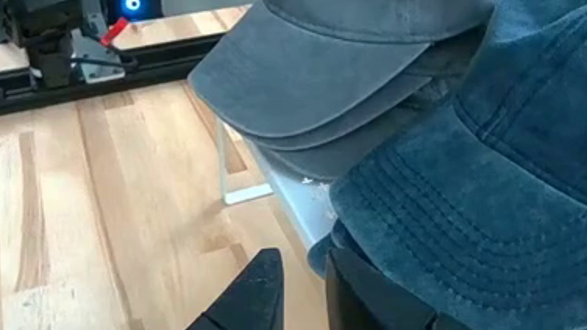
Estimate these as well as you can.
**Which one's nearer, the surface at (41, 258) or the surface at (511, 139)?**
the surface at (511, 139)

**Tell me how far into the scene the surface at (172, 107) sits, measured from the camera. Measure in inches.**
roughly 25.9 in

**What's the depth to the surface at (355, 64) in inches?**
roughly 12.4 in

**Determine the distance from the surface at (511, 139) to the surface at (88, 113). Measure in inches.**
roughly 21.7 in

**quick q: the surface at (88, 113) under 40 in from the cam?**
yes

